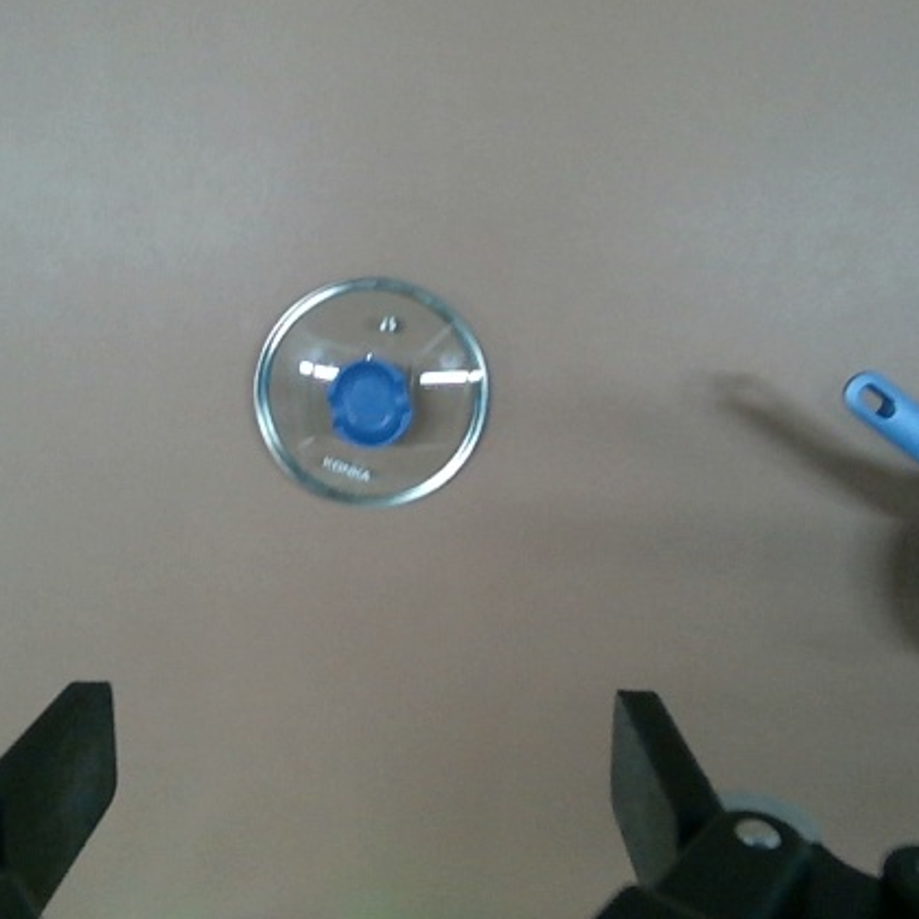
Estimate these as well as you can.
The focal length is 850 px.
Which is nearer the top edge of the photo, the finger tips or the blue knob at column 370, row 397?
the blue knob at column 370, row 397
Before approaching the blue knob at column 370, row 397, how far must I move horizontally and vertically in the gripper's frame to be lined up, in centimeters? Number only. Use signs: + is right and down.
(-2.3, -4.0)
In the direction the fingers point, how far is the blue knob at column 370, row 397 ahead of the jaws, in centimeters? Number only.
42.7
